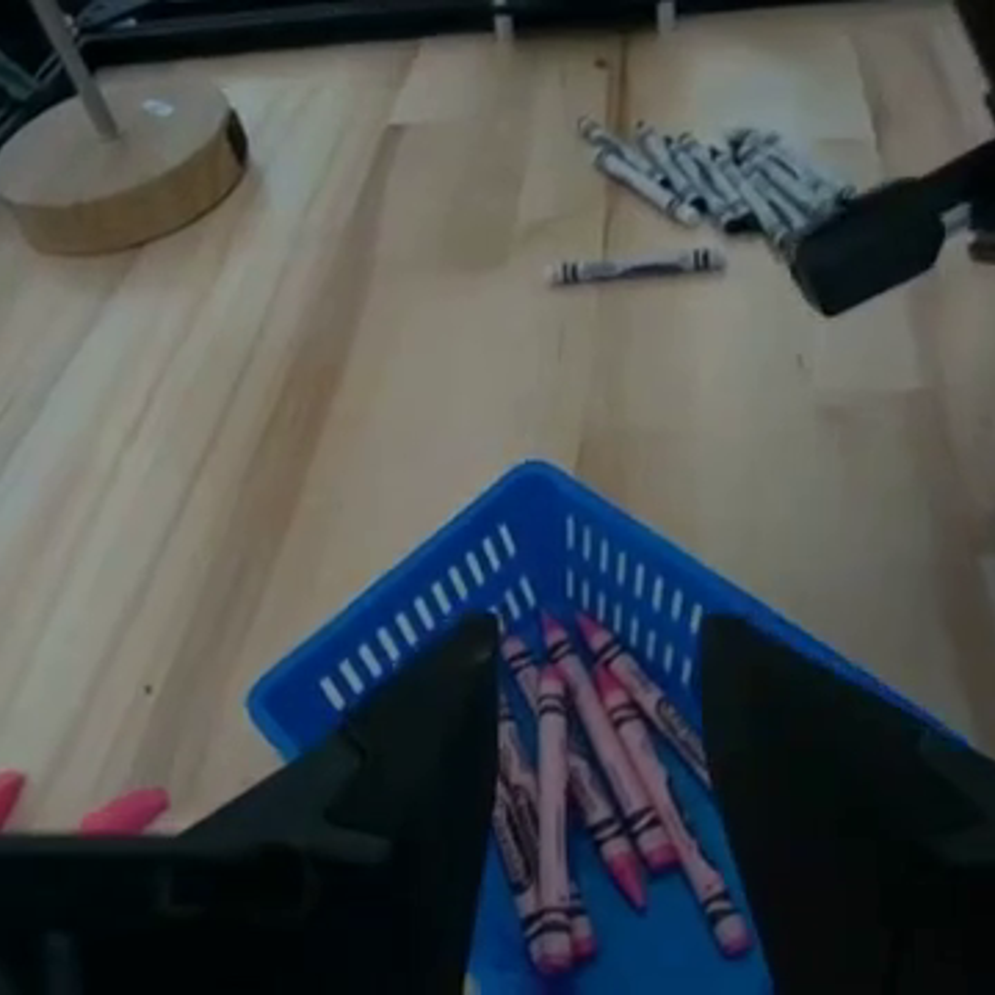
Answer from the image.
A card covers exactly one half of the image, left or right. Which half must it be if the grey crayon at [700, 261] is showing?
A) left
B) right
=> A
If you stood in front of the camera, facing it, which way, right or left, would you turn your head to look straight at the grey crayon at [700, 261]?
A) left
B) right
=> A
